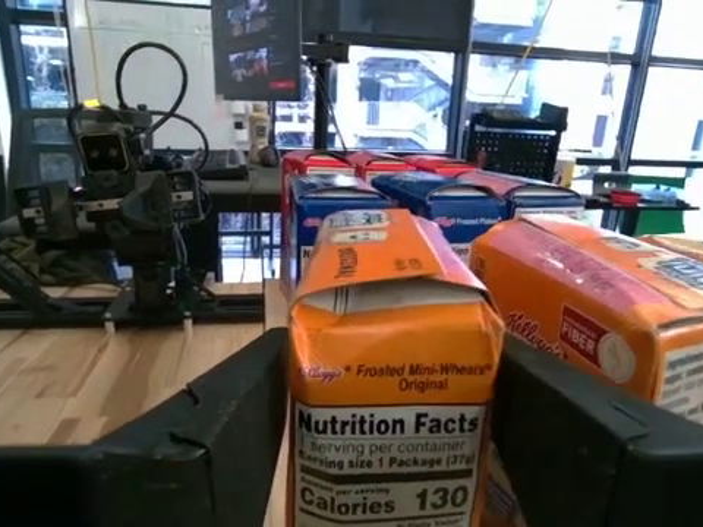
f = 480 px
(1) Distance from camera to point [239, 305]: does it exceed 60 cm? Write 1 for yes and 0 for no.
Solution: 1
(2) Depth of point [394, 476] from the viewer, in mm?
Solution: 89
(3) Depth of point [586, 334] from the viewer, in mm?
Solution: 104
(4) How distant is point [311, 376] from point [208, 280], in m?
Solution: 0.794
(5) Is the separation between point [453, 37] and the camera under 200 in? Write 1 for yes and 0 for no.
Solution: 1
